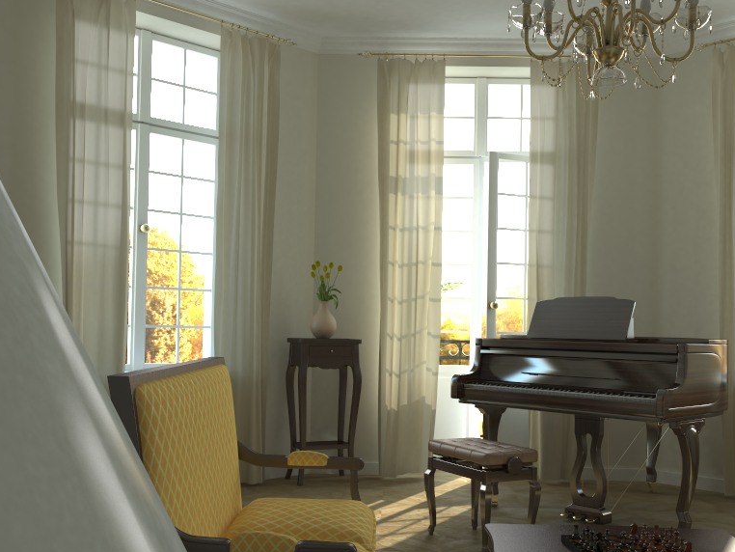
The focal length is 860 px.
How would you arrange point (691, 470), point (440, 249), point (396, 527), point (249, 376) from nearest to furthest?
point (691, 470) < point (396, 527) < point (249, 376) < point (440, 249)

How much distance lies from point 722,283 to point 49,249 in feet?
15.8

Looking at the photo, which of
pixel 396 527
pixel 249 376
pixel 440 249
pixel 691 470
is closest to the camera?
pixel 691 470

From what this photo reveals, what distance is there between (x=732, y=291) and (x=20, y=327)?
6802mm

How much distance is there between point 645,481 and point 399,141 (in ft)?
11.2

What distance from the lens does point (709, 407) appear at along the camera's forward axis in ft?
16.3

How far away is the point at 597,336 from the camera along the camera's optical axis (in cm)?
528

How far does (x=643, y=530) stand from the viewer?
9.25 ft

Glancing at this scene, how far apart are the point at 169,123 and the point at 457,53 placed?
8.02 feet

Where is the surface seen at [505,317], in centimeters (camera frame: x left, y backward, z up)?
(-116, -716, -35)

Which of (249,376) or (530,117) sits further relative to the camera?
(530,117)

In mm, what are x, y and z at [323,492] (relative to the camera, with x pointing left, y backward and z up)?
(321, -6199, -1584)

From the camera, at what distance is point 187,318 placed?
662 centimetres

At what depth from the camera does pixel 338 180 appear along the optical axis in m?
7.16

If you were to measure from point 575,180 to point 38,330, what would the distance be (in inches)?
275

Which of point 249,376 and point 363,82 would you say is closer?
point 249,376

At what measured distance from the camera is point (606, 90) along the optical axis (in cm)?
717

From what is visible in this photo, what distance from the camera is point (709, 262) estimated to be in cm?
674

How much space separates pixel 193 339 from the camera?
665 centimetres

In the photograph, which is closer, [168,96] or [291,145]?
[168,96]

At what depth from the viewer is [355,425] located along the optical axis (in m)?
6.67

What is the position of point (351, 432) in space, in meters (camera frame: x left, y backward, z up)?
(0.12, -6.66, -1.23)

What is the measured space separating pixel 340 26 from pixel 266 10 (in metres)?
0.64
